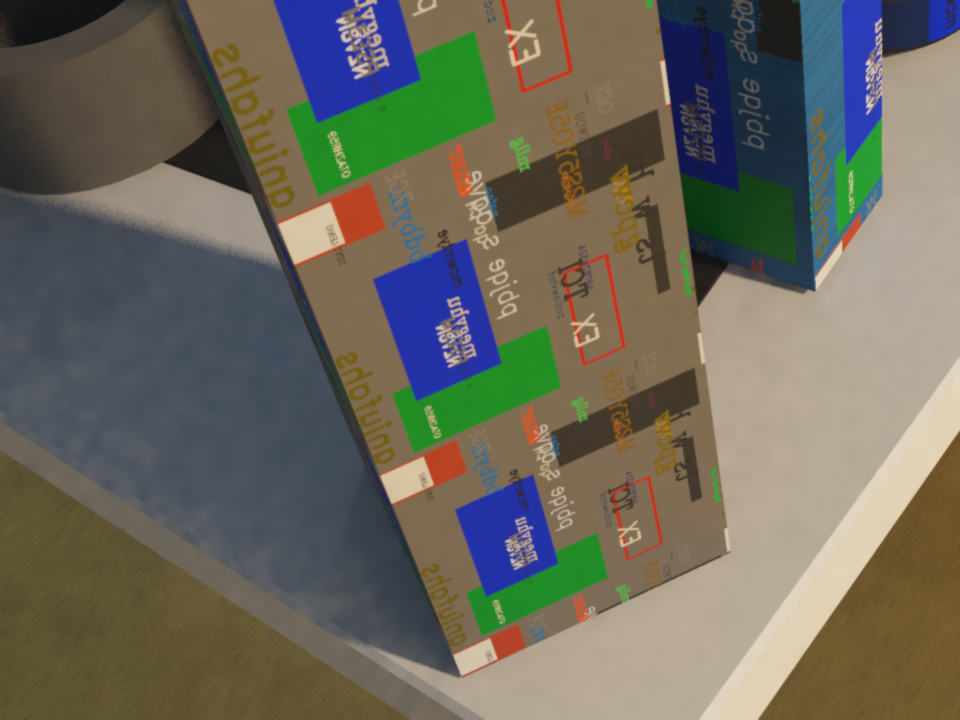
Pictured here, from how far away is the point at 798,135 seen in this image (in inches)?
14.89

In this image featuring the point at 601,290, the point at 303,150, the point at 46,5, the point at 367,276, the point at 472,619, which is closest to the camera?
the point at 303,150

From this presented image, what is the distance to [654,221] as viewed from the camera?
28.8 centimetres

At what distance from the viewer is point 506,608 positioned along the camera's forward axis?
353mm

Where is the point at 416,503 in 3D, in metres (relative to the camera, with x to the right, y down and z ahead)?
(-0.013, 0.028, 0.316)

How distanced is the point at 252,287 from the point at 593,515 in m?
0.16

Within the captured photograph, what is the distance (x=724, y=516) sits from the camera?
362 mm

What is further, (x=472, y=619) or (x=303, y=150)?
(x=472, y=619)

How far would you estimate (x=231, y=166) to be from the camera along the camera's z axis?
498mm

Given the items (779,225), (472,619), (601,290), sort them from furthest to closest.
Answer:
(779,225)
(472,619)
(601,290)

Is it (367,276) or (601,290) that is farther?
(601,290)

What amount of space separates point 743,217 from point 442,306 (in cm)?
15.4

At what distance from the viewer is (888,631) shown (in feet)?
3.86

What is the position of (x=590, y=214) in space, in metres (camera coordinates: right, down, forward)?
(0.019, -0.026, 0.280)

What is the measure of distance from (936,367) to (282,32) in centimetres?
22.4

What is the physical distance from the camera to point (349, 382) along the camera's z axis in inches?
11.24

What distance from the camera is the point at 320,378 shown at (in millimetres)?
435

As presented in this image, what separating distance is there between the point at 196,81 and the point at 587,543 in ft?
0.75

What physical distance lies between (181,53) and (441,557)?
0.23m

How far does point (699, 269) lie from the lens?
0.43 meters

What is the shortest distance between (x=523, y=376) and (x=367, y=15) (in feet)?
0.30

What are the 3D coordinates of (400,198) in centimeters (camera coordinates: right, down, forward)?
(-1.3, -2.6, 26.1)

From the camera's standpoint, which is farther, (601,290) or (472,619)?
(472,619)
